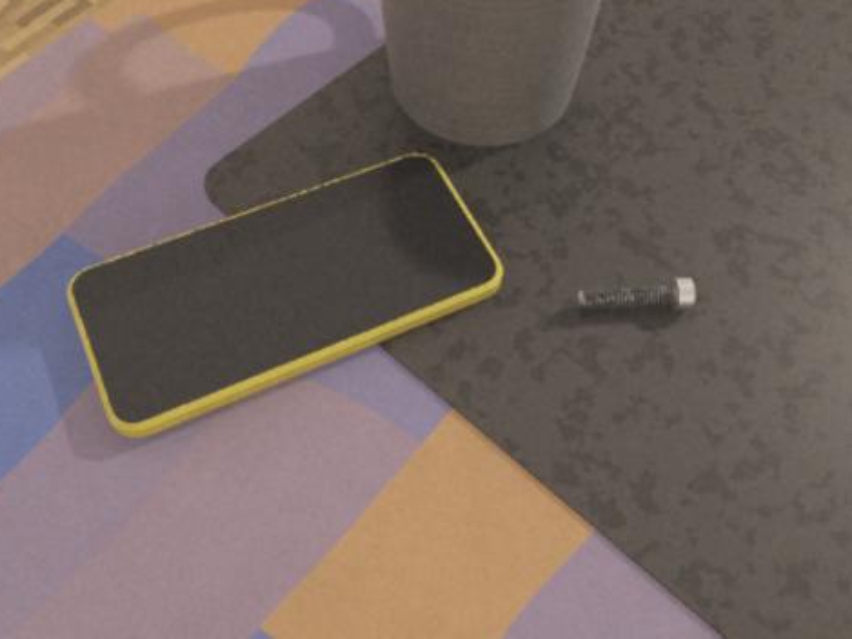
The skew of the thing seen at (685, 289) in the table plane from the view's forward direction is 86 deg.
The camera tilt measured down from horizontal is 59 deg.
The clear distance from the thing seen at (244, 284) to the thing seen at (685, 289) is 2.8 cm.
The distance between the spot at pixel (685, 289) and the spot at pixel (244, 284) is 15.4 cm.
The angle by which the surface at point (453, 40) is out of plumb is 4 deg.
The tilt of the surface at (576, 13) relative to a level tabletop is 86 deg.
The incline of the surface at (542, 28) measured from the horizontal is 87 deg.
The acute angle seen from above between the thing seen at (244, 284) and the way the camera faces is 64 deg.
